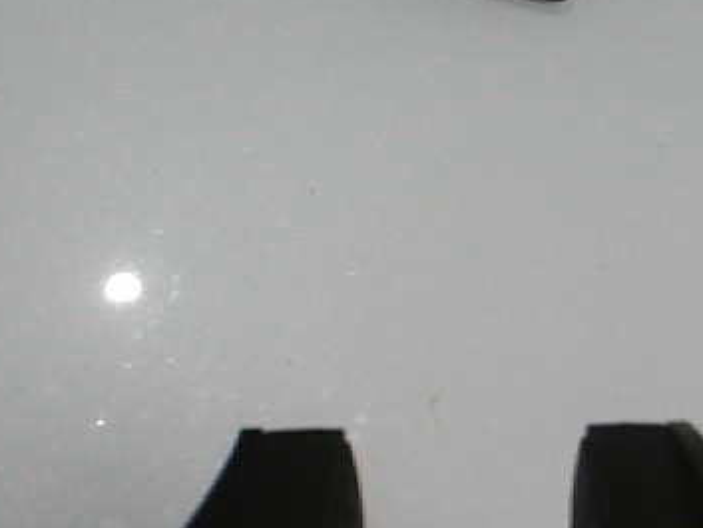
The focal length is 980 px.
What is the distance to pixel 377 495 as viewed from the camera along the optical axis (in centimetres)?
36.0

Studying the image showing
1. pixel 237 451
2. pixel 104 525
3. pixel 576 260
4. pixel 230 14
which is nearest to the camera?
pixel 237 451

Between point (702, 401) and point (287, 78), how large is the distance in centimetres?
24.1

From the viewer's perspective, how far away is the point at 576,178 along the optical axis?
45.5 cm

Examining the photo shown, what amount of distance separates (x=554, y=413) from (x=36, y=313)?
0.671ft

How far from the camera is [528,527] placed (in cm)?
35.8

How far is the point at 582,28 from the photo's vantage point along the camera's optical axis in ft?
1.690

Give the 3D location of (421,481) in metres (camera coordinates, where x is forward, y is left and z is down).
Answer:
(0.365, -0.026, 0.080)

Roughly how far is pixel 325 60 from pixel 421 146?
69 millimetres

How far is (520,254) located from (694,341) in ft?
0.271

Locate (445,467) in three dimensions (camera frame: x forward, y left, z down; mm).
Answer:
(368, -35, 76)

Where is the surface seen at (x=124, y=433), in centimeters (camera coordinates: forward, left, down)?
(36.7, 8.1, 6.1)

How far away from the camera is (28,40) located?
1.555 ft

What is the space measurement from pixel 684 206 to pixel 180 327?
0.776 ft

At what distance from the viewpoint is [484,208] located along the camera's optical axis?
0.440 metres

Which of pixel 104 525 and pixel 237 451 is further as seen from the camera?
pixel 104 525

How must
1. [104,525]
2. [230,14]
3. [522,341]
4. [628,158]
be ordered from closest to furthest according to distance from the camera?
[104,525]
[522,341]
[628,158]
[230,14]

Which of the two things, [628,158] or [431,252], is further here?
[628,158]

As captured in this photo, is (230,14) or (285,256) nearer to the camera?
(285,256)

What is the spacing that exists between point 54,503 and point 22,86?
0.652 ft

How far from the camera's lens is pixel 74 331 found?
15.33 inches

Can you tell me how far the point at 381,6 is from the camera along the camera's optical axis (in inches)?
20.09

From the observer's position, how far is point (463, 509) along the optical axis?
0.360 metres
